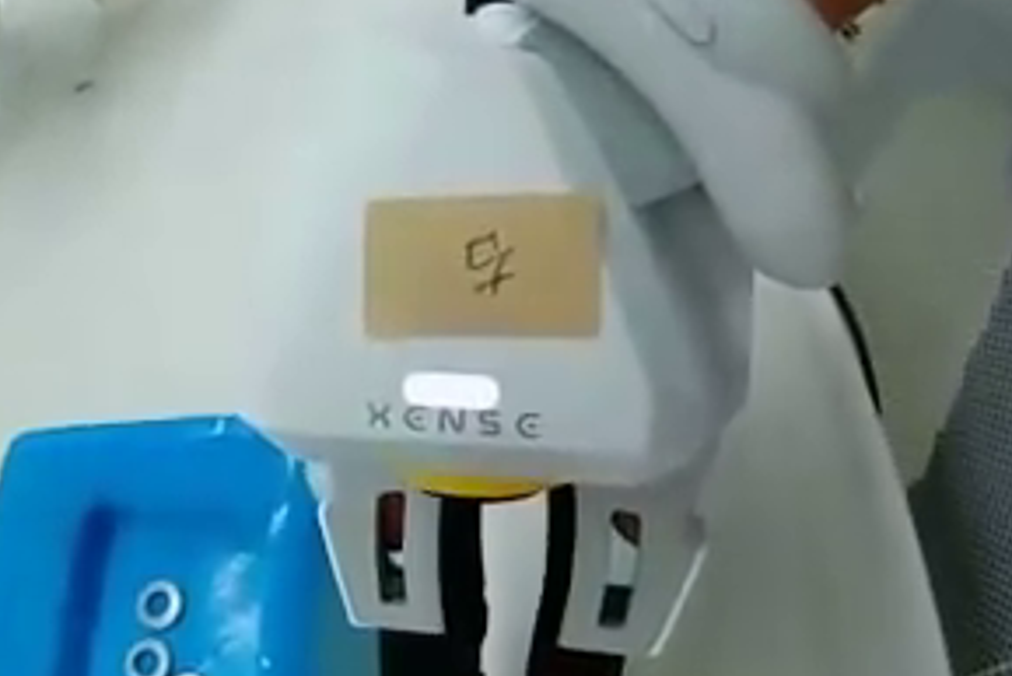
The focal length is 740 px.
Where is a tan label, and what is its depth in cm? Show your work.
Position in the image: (453, 264)
Opposite edges: (365, 266), (600, 266)
Size in the image = 600 − 365 = 235 px
Real size ≈ 2.5 cm
Depth = focal length × real size ÷ size in the image = 740 × 2.5 ÷ 235 = 7.9 cm
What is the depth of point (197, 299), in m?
0.347
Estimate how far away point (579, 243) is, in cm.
7.6
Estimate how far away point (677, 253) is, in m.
0.082
